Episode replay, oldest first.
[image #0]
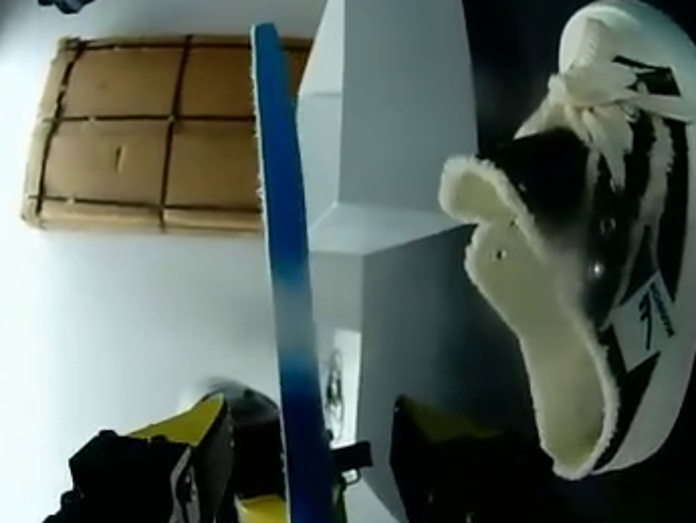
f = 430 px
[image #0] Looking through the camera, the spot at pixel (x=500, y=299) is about 21.1 centimetres away.
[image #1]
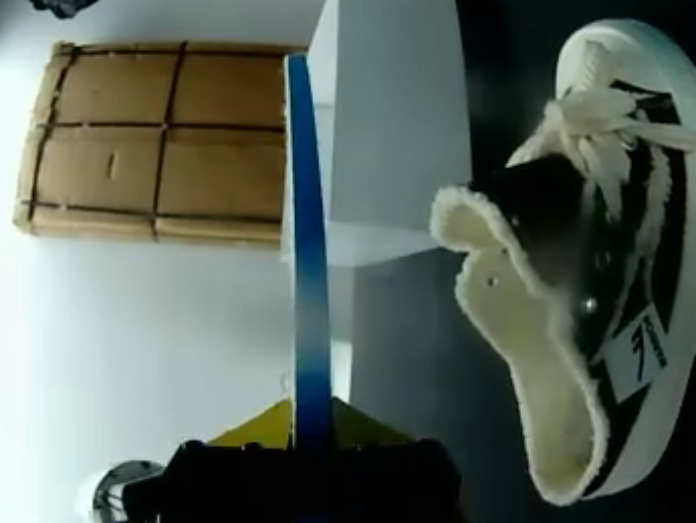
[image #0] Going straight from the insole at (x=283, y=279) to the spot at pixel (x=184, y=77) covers 166.0 centimetres.
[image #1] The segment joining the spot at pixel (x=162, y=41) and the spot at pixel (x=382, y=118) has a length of 166.1 centimetres.
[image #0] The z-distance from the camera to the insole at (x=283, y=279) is 7.8 centimetres.
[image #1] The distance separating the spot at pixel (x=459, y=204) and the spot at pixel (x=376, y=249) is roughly 35.1 centimetres.
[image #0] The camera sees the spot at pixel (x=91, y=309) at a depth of 141.2 centimetres.
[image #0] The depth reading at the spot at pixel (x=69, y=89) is 135.1 centimetres.
